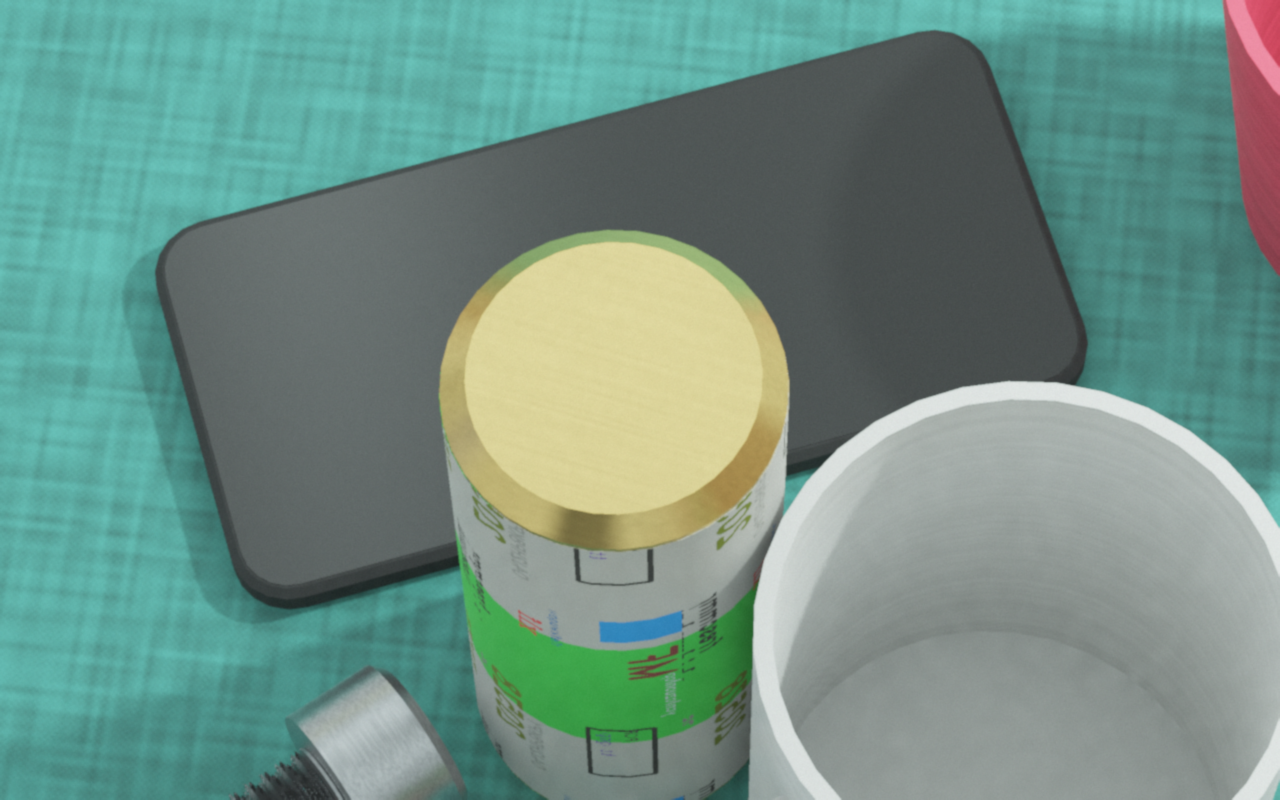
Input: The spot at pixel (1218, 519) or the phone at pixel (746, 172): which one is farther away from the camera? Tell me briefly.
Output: It's the phone at pixel (746, 172).
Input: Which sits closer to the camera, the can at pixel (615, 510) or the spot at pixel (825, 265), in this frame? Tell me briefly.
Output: Looks like the can at pixel (615, 510).
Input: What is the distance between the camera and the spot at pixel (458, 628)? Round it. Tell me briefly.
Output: Looks like 0.83 m.
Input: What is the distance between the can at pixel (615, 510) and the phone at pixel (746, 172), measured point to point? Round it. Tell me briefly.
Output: Around 0.17 m, point to point.
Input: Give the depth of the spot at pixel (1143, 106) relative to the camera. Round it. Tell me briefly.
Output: Roughly 0.87 m from the viewpoint.
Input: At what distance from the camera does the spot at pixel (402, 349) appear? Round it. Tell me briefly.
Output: 0.84 m, roughly.
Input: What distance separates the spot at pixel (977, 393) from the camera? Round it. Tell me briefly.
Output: It's roughly 0.73 m from the lens.
